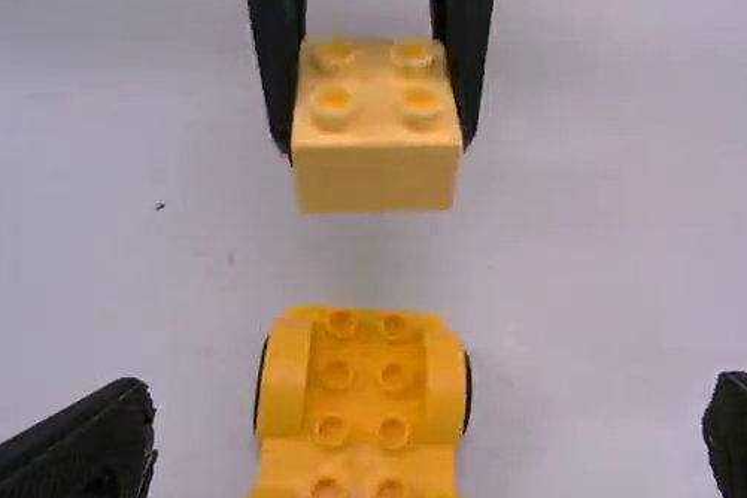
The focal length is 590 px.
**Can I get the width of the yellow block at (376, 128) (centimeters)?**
3.1 centimeters

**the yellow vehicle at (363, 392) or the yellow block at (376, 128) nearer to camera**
the yellow block

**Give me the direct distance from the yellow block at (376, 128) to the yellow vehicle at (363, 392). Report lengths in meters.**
0.087 meters

